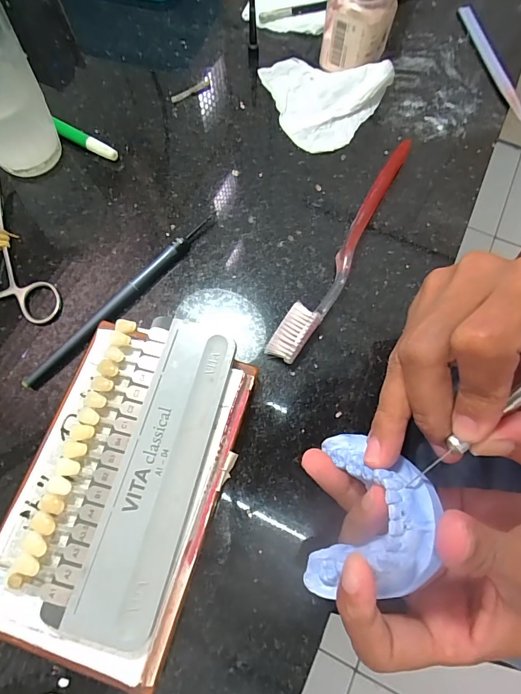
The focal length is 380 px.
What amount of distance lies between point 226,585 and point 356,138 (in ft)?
1.006

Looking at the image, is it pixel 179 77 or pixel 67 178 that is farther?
pixel 179 77

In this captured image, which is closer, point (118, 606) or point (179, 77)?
point (118, 606)

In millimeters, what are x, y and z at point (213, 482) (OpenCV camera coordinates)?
(-24, 68, 189)

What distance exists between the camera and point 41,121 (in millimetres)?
254

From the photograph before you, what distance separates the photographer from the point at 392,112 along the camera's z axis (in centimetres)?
29.3

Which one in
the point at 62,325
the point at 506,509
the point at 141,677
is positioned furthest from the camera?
the point at 62,325

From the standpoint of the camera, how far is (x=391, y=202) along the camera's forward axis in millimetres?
265

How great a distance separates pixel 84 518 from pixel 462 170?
327mm

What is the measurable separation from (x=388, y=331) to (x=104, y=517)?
18.5cm

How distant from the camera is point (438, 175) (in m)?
0.273

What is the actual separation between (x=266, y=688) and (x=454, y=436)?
14.4cm

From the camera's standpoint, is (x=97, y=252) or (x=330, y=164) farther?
(x=330, y=164)

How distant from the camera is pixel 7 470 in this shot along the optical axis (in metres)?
0.205

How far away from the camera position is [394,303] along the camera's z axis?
0.783 feet

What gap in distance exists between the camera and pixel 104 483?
180 mm

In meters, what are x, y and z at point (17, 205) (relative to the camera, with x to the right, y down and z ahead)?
(-0.171, -0.099, 0.264)

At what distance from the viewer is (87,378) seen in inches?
7.93

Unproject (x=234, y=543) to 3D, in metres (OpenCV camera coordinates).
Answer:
(-0.014, 0.101, 0.194)

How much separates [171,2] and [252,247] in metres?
0.265

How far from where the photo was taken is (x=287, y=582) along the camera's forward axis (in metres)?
0.187

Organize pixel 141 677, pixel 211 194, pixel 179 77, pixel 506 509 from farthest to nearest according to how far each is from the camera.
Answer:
pixel 179 77
pixel 211 194
pixel 506 509
pixel 141 677

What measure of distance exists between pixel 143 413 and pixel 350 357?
12.3cm
